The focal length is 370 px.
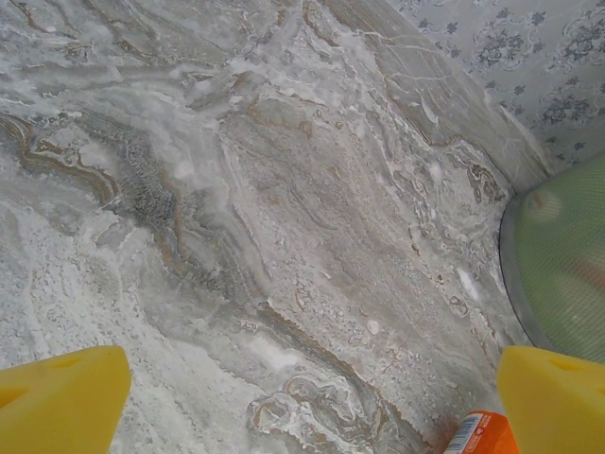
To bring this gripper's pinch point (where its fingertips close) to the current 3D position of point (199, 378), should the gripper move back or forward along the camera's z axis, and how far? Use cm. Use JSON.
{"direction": "forward", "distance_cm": 12.3}

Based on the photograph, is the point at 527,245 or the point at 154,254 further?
the point at 527,245

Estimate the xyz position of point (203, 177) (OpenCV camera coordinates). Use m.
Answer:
(-0.071, -0.035, 0.255)

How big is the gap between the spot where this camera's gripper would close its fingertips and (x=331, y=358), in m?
0.17

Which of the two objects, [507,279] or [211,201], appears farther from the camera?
[507,279]

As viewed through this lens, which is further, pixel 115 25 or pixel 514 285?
pixel 514 285

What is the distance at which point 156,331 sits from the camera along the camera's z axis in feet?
0.70

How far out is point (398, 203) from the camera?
328 mm

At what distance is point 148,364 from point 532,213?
1.172ft

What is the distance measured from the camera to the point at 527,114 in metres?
0.48

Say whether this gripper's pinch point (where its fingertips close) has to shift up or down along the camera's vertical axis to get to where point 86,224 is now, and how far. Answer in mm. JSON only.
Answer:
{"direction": "up", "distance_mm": 37}

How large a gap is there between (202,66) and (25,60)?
111mm

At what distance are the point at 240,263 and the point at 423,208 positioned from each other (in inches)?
7.17

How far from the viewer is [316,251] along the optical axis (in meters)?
0.28

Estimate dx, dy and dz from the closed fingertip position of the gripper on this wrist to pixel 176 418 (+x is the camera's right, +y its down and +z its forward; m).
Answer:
(-0.074, 0.071, 0.112)

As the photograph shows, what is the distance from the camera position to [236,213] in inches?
10.16

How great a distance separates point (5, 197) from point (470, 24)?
0.47 meters

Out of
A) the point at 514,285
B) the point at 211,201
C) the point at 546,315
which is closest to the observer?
the point at 211,201

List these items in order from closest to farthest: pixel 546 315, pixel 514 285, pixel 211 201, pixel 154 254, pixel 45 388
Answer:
pixel 45 388 → pixel 154 254 → pixel 211 201 → pixel 546 315 → pixel 514 285

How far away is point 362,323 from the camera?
275 millimetres

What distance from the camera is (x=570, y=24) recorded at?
0.38 m

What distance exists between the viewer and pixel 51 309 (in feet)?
0.64

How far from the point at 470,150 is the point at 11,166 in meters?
0.40

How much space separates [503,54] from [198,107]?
1.206ft

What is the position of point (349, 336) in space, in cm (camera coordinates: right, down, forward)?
(3.0, 7.8, 26.8)

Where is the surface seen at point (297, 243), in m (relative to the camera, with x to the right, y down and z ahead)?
(-0.007, 0.012, 0.272)

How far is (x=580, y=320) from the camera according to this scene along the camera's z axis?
0.30m
